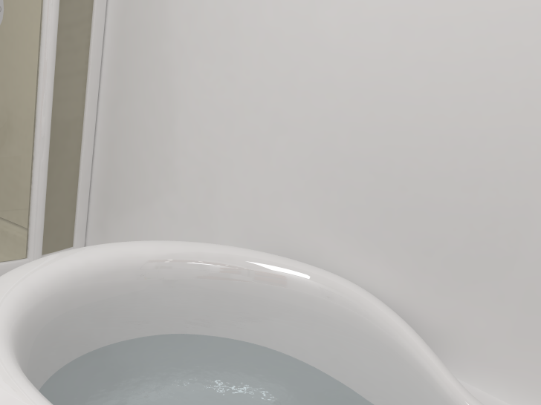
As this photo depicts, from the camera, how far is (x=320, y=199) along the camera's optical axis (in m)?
1.80

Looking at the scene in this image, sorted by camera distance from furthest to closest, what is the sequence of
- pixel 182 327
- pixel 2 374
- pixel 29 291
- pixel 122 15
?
1. pixel 122 15
2. pixel 182 327
3. pixel 29 291
4. pixel 2 374

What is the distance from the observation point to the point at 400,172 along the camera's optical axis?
1635 millimetres

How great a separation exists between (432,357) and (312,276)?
0.38 metres

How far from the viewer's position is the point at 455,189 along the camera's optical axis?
1545 millimetres

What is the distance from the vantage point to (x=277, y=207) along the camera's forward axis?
1.90 metres

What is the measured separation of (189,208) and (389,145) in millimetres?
759

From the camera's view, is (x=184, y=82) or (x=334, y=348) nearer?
(x=334, y=348)

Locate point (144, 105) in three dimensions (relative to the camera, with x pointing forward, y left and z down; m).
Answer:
(2.22, 0.42, -0.32)

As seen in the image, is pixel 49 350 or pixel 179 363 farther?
pixel 179 363

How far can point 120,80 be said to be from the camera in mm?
2284

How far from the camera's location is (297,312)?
65.9 inches

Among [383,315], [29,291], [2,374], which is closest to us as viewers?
[2,374]

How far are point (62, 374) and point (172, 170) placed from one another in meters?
0.88

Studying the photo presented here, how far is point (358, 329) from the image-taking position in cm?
158

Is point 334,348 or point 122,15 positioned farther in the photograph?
point 122,15

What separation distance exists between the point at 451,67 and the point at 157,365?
0.97 meters

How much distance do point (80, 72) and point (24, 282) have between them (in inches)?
43.5

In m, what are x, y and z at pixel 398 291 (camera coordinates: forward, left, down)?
(1.67, -0.33, 0.23)

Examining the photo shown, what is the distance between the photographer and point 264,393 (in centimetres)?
150

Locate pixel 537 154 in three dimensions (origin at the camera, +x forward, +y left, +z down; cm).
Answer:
(141, -58, -10)

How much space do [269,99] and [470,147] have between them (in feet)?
2.02

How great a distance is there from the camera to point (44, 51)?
83.0 inches
